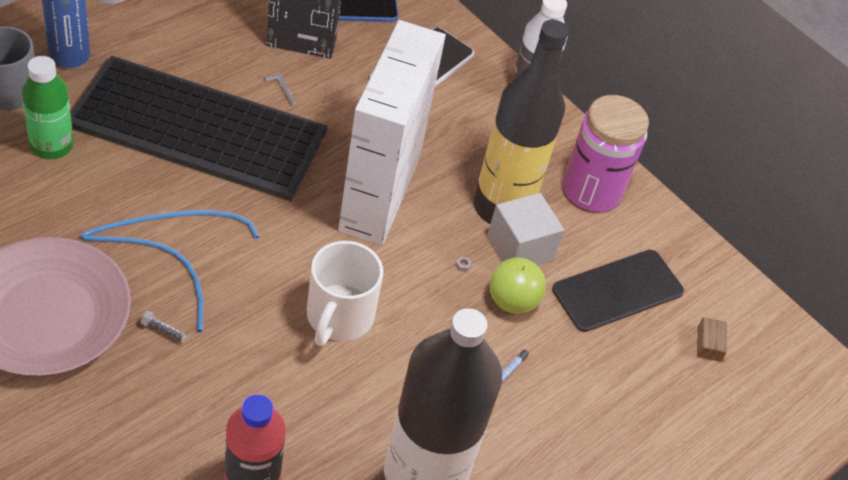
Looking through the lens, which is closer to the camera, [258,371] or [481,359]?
[481,359]

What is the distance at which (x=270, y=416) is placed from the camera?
1.228 metres

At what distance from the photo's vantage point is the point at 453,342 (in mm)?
1118

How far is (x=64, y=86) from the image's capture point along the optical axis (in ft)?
4.924

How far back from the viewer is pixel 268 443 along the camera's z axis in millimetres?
1244

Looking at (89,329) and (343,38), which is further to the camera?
(343,38)

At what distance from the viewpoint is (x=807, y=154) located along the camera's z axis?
1.723 metres

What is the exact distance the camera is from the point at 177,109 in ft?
5.300

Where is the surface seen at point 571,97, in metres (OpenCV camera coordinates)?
(0.239, -0.231, 2.059)

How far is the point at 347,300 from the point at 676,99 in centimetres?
71.6

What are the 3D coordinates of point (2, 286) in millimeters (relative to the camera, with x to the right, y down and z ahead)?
(-472, 52, 1426)

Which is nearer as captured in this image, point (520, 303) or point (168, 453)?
point (168, 453)

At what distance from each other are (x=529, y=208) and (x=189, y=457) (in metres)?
0.500

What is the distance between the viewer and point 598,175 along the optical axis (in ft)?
5.155

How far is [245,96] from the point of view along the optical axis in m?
1.669

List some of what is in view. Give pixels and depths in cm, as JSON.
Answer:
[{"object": "bottle", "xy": [47, 110], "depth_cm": 149.2}, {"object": "block", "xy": [712, 339], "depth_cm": 150.1}]

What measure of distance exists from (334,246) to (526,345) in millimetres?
254

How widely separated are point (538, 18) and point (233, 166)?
0.432m
